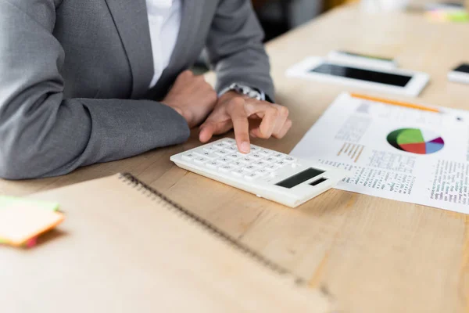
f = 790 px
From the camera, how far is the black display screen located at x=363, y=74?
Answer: About 1.133 m.
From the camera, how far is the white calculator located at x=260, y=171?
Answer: About 0.760 m.
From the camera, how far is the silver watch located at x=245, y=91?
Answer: About 0.962 m.
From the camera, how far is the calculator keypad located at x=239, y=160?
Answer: About 0.785 m.
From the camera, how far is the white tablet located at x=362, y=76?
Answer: About 1.126 m.
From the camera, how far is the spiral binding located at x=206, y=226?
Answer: About 0.682 m.
